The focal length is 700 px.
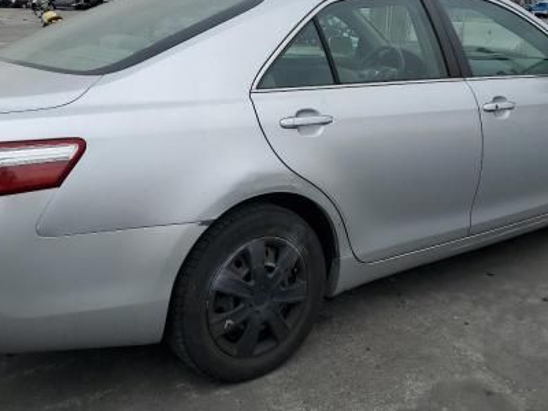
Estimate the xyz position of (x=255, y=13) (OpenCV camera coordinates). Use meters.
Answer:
(-0.07, -0.77, 2.74)

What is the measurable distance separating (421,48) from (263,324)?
1487 millimetres

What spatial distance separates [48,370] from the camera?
2.88 metres

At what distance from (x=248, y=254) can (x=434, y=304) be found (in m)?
1.31

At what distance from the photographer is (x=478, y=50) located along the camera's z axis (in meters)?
3.51

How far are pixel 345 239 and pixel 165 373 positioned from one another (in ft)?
3.02

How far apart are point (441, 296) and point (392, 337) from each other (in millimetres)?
551

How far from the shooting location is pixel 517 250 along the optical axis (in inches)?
168

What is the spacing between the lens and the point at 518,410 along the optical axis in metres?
2.65

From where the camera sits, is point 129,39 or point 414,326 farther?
point 414,326

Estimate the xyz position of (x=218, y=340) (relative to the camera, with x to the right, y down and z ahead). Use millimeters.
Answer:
(-208, 503, 2634)

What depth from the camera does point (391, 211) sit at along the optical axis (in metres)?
3.04

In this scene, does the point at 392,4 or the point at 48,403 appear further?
the point at 392,4

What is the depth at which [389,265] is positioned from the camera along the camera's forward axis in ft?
10.3

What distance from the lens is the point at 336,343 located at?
313 cm

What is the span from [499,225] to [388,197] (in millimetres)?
873

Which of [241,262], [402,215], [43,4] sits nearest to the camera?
[241,262]

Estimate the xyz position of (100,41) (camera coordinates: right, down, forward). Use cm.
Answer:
(-72, -68, 286)

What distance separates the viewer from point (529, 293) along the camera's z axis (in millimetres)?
3652

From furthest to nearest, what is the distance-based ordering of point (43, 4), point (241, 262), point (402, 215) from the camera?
point (43, 4), point (402, 215), point (241, 262)

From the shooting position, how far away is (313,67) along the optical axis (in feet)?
9.21

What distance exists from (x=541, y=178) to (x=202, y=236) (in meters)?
2.06

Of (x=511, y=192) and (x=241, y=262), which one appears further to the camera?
(x=511, y=192)
